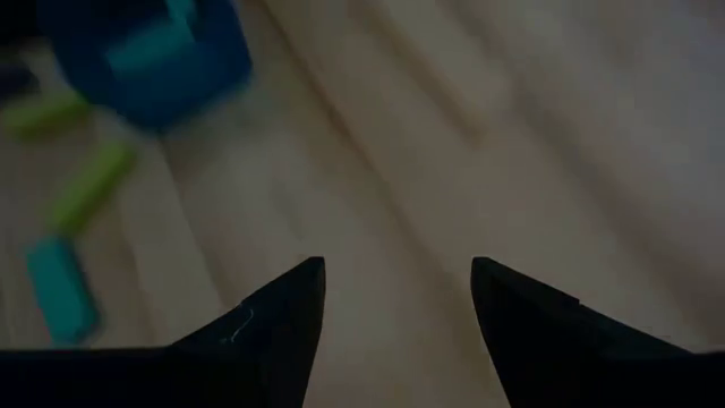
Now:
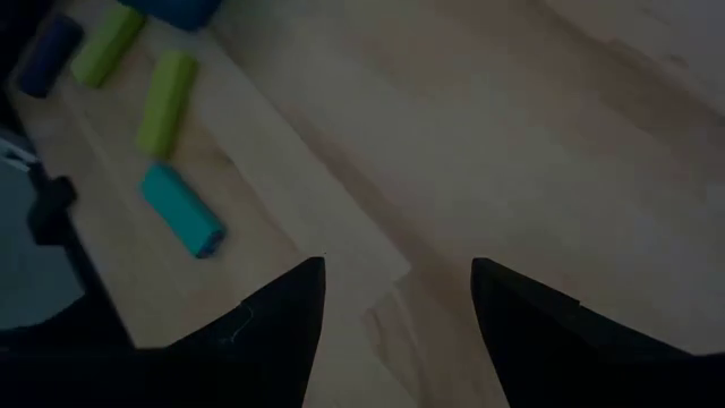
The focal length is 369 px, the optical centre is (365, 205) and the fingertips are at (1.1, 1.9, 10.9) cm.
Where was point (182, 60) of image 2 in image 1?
[125, 152]
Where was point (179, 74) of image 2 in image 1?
[117, 163]
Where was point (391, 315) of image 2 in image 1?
out of view
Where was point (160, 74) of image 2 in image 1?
[96, 158]
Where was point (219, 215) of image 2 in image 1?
[98, 301]
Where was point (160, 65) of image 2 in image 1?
[102, 147]
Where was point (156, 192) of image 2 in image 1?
[41, 265]
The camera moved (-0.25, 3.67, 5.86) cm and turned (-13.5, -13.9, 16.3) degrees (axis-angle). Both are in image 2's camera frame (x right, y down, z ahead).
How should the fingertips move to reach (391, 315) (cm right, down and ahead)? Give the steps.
Match in image 1: out of view, so can't triangulate
Depth by eye ≈ 19.5 cm
Right of the camera = (x - centre x) * depth / focal length = (391 - 365) * 19.5 / 369 = 1.4 cm
Down from the camera = (y - centre y) * depth / focal length = (315 - 205) * 19.5 / 369 = 5.8 cm
Offset = (right, down, depth) - fingertips = (1.4, 5.8, 19.5) - (1.1, 1.9, 10.9) = (0.3, 3.9, 8.6) cm
If I closed now, would that point be between the fingertips? no
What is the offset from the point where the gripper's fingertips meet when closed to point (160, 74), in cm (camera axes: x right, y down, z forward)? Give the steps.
Match in image 1: (96, 158)
Lens distortion: small
With the camera's turn undone = (96, 158) rotated by (13.5, 13.9, -16.3) degrees = (194, 139)
Parallax in y = 139 - 74 = 65 px
Pixels from centre = 139 - 205 = -66 px
Depth = (focal length * move down - pixels from centre * move ahead) / parallax = (369 * 3.67 - (-66) * 5.86) / 65 = (1354.23 - (-386.76)) / 65 = 1740.99 / 65 = 26.8 cm
Right of the camera ≈ -15.1 cm
Down from the camera ≈ -9.6 cm
Offset = (right, down, depth) - fingertips = (-15.1, -9.6, 26.8) - (1.1, 1.9, 10.9) = (-16.2, -11.5, 15.9) cm
If I closed now, would that point be between the fingertips? no
